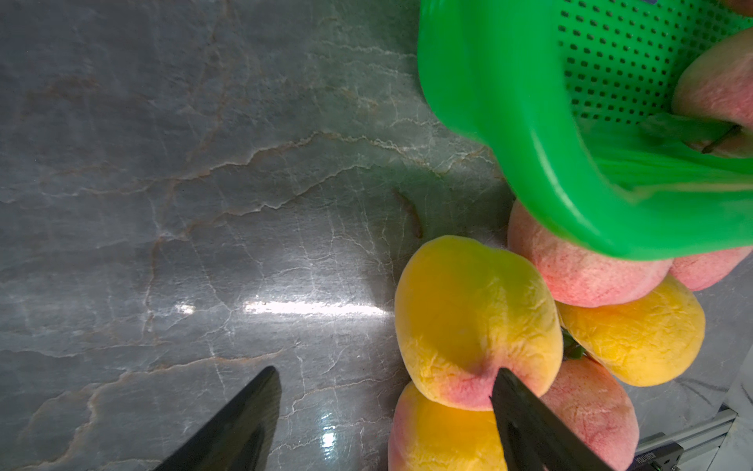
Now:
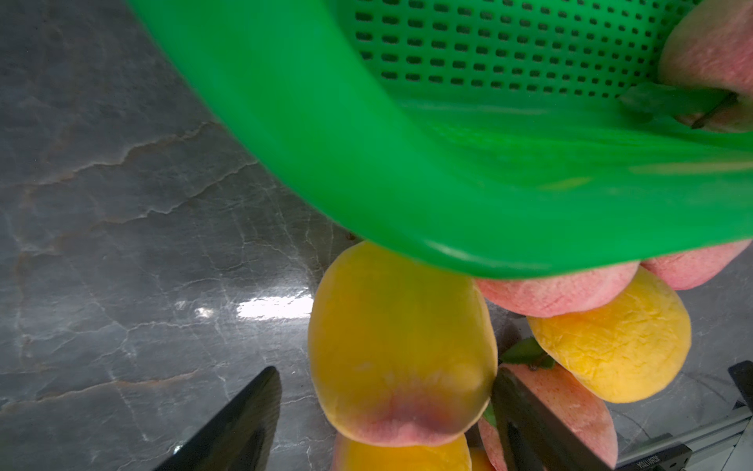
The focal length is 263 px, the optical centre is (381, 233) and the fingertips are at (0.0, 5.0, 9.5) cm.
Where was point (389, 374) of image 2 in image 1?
[483, 339]
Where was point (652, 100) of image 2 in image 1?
[668, 128]
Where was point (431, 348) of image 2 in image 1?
[516, 321]
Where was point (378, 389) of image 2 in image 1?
[473, 351]
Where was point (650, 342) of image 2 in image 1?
[674, 332]
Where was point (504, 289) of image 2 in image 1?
[561, 282]
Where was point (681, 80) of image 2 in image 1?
[694, 112]
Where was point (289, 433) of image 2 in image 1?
[348, 413]
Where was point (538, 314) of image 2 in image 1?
[587, 305]
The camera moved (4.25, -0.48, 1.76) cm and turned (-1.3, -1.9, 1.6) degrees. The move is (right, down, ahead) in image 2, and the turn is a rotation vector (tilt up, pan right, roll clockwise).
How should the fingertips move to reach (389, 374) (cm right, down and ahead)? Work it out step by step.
Match in image 1: (483, 339)
Lens distortion: small
Without the rotation = (483, 339) rotated by (1.3, 1.9, -1.6) degrees = (495, 331)
Parallax in x = 495 − 389 = 106 px
Pixels from centre = 495 − 381 = 114 px
Depth = (focal length × move right − pixels from centre × move ahead) / parallax = (263 × 4.25 − 114 × 1.76) / 106 = (1117.75 − 200.64) / 106 = 917.11 / 106 = 8.7 cm
Right of the camera ≈ 0.3 cm
Down from the camera ≈ 4.4 cm
From the fingertips = (right, down, depth) − fingertips = (0.3, 4.4, 8.7) − (0.0, 5.0, 9.5) = (0.3, -0.6, -0.8) cm
Between the fingers? maybe
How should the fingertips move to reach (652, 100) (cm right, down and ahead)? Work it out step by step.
Match in image 1: (668, 128)
Lens distortion: small
Without the rotation = (668, 128) rotated by (1.3, 1.9, -1.6) degrees = (688, 108)
Parallax in x = 688 − 652 = 36 px
Pixels from centre = 688 − 381 = 307 px
Depth = (focal length × move right − pixels from centre × move ahead) / parallax = (263 × 4.25 − 307 × 1.76) / 36 = (1117.75 − 540.32) / 36 = 577.43 / 36 = 16.0 cm
Right of the camera ≈ 16.6 cm
Down from the camera ≈ -7.6 cm
From the fingertips = (right, down, depth) − fingertips = (16.6, -7.6, 16.0) − (0.0, 5.0, 9.5) = (16.6, -12.6, 6.5) cm
Between the fingers? no
